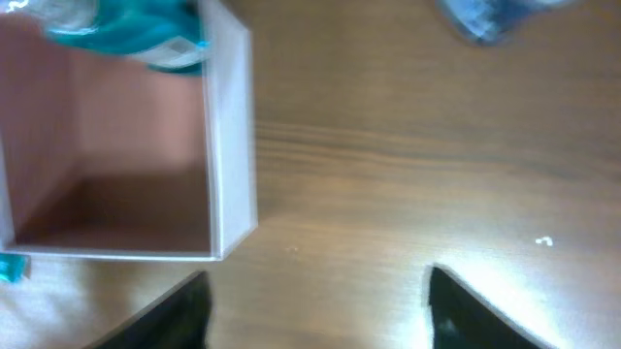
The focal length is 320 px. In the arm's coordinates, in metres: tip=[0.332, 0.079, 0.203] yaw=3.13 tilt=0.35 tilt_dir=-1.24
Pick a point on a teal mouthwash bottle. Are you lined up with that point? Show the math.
Teal mouthwash bottle: pixel (146, 30)
Where the gripper would land: (334, 187)
Error right in the picture ≈ -0.107 m
Error up in the picture ≈ 0.109 m
Picture right, in the arm's axes = (cos(yaw), sin(yaw)) = (cos(3.13), sin(3.13)) = (-1.000, 0.012)
Picture up, in the arm's axes = (-sin(yaw), cos(yaw)) = (-0.012, -1.000)
Move = error right * picture right + error up * picture up = -0.107 * (-1.000, 0.012) + 0.109 * (-0.012, -1.000) = (0.106, -0.110) m
Target = tip + move = (0.332, 0.079) + (0.106, -0.110) = (0.438, -0.031) m
Length of the move = sqrt(0.106^2 + (-0.110)^2) = 0.153 m
Lined up (within 0.02 m)? 0.153 >= 0.02, so no
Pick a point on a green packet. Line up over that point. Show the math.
Green packet: pixel (17, 267)
Where the gripper would land: (334, 187)
Error right in the picture ≈ -0.361 m
Error up in the picture ≈ -0.102 m
Picture right, in the arm's axes = (cos(yaw), sin(yaw)) = (cos(3.13), sin(3.13)) = (-1.000, 0.012)
Picture up, in the arm's axes = (-sin(yaw), cos(yaw)) = (-0.012, -1.000)
Move = error right * picture right + error up * picture up = -0.361 * (-1.000, 0.012) + (-0.102) * (-0.012, -1.000) = (0.362, 0.098) m
Target = tip + move = (0.332, 0.079) + (0.362, 0.098) = (0.694, 0.177) m
Length of the move = sqrt(0.362^2 + 0.098^2) = 0.375 m
Lined up before the move (within 0.02 m)? 0.375 >= 0.02, so no
